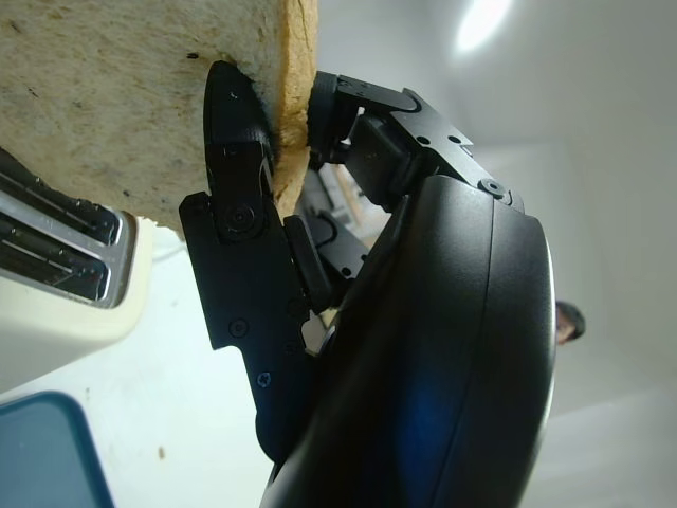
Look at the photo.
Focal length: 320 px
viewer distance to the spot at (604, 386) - 2.93m.
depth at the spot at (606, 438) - 2.92m.
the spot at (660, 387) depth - 2.74m.
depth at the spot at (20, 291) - 0.15m.
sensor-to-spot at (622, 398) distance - 2.87m.
